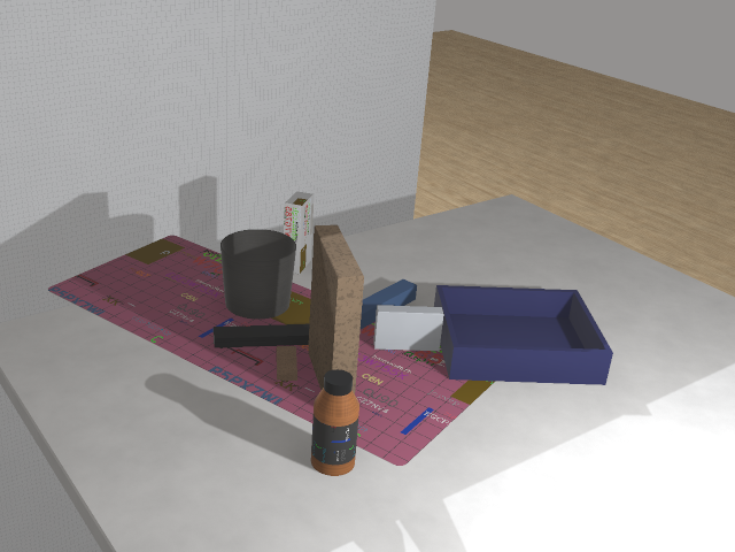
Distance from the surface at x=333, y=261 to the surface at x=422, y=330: 228 mm
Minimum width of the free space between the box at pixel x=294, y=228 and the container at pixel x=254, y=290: 57 mm
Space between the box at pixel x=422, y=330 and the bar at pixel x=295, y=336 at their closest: 40 mm
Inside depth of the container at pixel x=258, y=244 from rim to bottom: 86 mm
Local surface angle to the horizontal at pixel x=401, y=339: 90 deg
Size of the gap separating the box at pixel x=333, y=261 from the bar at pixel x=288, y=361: 16 mm
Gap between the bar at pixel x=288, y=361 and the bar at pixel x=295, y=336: 15 mm
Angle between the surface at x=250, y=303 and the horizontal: 85 deg
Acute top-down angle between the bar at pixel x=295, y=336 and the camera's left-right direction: 11 deg
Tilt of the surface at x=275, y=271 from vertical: 4 deg
